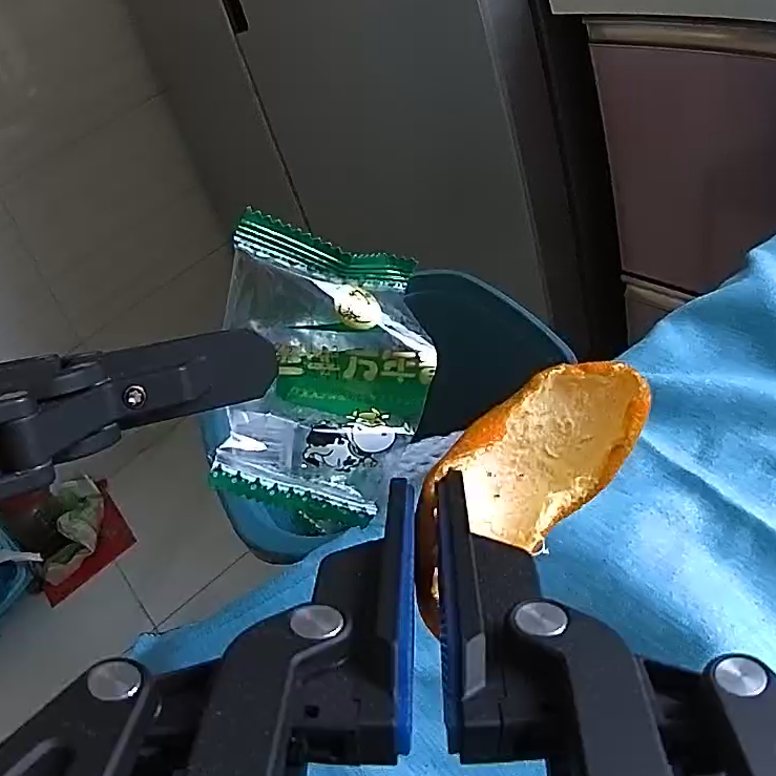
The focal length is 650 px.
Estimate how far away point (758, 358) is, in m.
0.23
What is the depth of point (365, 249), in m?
1.02
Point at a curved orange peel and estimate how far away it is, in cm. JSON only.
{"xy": [546, 453], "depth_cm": 13.8}
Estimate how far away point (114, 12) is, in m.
1.11
